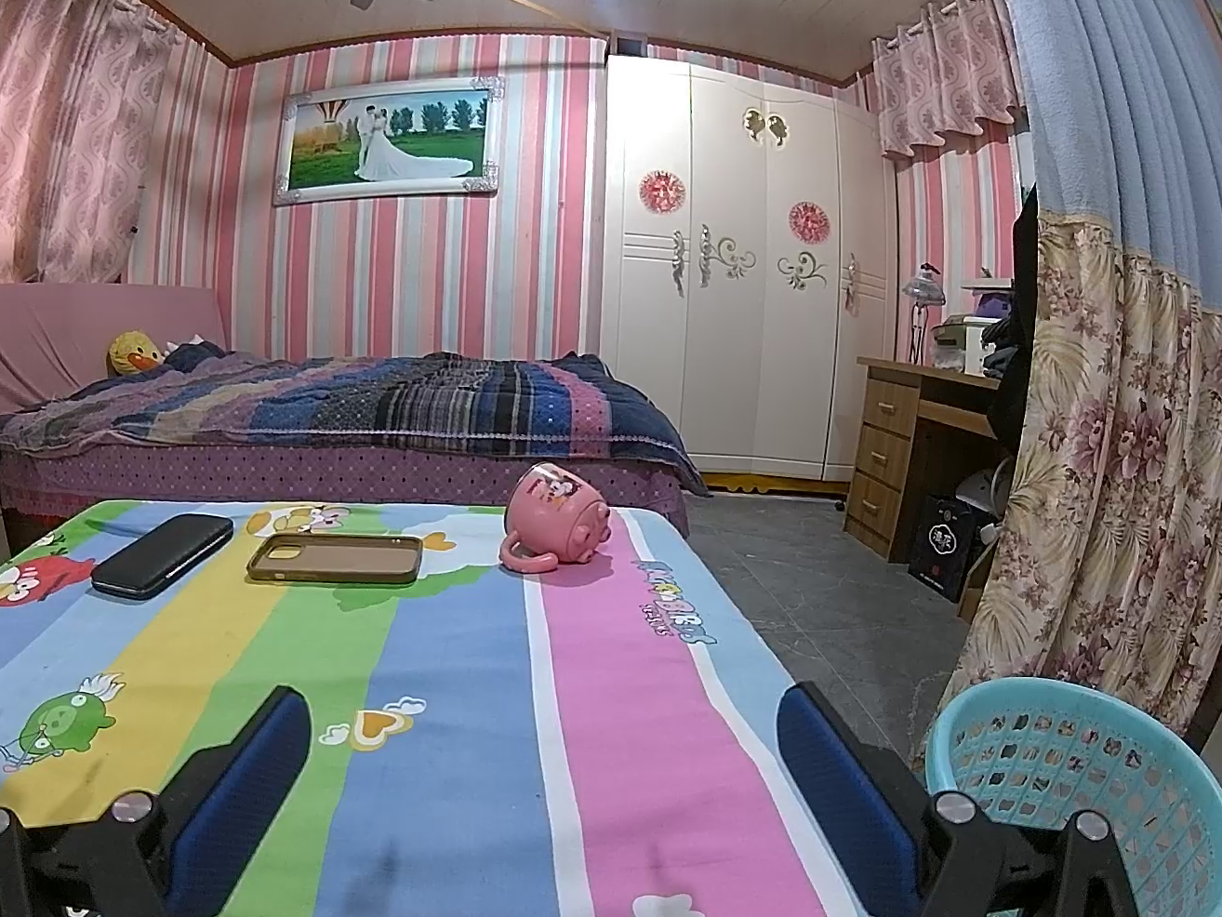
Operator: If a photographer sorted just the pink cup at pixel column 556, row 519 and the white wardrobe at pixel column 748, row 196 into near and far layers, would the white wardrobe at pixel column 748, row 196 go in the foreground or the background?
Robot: The background.
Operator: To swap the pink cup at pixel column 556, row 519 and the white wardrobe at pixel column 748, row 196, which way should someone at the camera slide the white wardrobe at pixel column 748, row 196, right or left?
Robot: Left.
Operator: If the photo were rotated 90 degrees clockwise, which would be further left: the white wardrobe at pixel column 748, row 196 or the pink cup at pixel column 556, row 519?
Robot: The pink cup.
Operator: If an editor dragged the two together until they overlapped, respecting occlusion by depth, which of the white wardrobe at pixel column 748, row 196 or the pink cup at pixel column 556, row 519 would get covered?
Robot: The white wardrobe.
